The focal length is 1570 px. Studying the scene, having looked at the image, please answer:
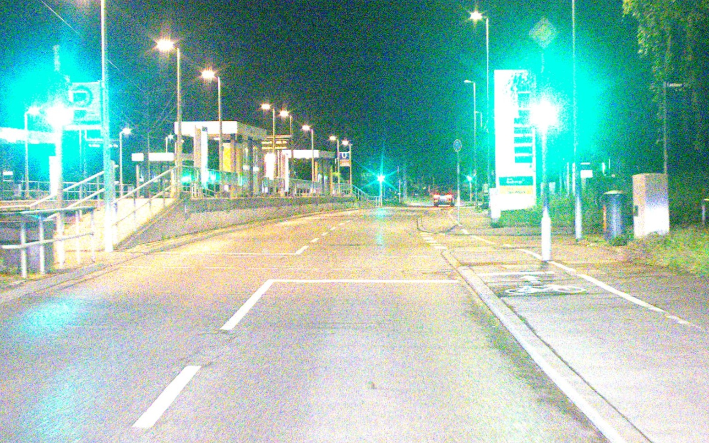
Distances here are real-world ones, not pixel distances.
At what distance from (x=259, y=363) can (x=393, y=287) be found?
323 inches

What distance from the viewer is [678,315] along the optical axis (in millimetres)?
15437

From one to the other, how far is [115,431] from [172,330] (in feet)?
19.0

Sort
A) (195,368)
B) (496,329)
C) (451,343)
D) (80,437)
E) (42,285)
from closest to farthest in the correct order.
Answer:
(80,437) < (195,368) < (451,343) < (496,329) < (42,285)

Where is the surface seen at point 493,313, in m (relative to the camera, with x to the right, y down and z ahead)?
(1.53, 1.00, 17.25)

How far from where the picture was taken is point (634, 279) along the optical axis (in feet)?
66.9

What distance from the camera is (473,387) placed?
36.8 feet

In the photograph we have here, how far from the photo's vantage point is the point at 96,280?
21.8m

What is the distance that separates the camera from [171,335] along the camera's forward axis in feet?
47.4

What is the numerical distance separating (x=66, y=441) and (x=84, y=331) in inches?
236

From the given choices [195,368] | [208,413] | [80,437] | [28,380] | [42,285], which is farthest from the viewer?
[42,285]

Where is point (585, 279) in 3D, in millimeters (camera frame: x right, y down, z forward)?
(3085, 764, 20952)

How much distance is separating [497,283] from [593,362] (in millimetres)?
8423

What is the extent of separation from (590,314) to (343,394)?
5.72m

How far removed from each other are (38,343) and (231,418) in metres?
4.55

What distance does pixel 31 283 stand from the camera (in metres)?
19.5

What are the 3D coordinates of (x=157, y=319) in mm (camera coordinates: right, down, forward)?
(-1998, 993, 15972)

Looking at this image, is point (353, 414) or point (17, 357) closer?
point (353, 414)

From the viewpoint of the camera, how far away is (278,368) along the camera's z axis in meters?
12.0

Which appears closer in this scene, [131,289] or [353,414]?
[353,414]

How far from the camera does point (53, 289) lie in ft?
64.3

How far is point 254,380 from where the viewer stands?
449 inches
